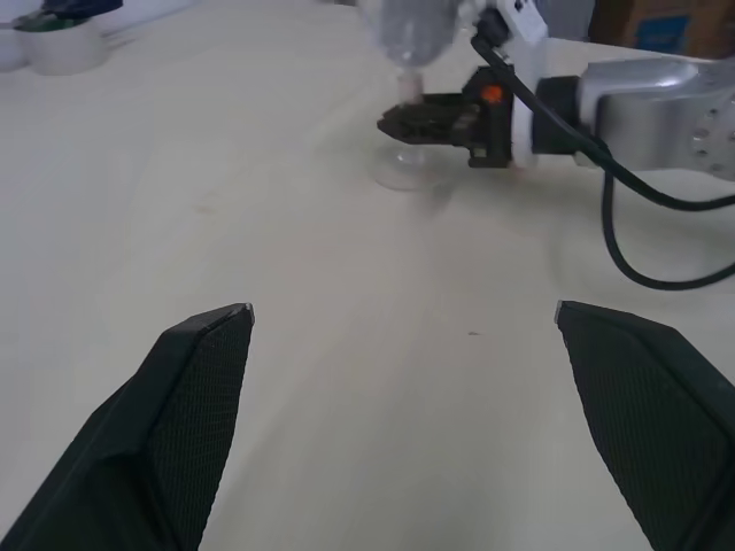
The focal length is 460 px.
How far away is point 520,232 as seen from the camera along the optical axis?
312 millimetres

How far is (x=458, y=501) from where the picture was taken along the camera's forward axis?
7.60 inches

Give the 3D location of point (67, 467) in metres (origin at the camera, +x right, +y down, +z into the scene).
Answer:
(-0.039, 0.024, 0.057)

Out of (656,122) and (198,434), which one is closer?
(198,434)

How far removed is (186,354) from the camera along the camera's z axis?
72mm

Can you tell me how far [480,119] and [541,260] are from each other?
99mm

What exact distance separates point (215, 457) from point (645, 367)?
73 millimetres

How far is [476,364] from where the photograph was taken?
0.241 m

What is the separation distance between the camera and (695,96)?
0.240 m

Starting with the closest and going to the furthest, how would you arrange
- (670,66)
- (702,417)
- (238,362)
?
(702,417), (238,362), (670,66)

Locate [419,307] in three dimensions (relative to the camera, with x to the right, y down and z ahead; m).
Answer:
(0.030, 0.017, 0.268)

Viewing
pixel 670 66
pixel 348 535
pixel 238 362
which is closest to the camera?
pixel 238 362

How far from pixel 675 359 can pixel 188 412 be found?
75 mm

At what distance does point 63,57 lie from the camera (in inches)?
19.82

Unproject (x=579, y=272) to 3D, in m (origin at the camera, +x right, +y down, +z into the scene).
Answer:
(0.132, -0.004, 0.285)

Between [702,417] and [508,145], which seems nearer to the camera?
[702,417]

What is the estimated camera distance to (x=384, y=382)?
233mm

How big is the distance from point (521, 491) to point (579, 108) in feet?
0.696

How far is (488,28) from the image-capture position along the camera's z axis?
252 mm

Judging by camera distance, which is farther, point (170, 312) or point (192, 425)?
point (170, 312)

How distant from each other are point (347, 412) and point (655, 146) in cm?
23.0

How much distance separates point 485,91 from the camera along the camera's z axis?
28.2 centimetres

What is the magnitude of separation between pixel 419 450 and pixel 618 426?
0.464 ft
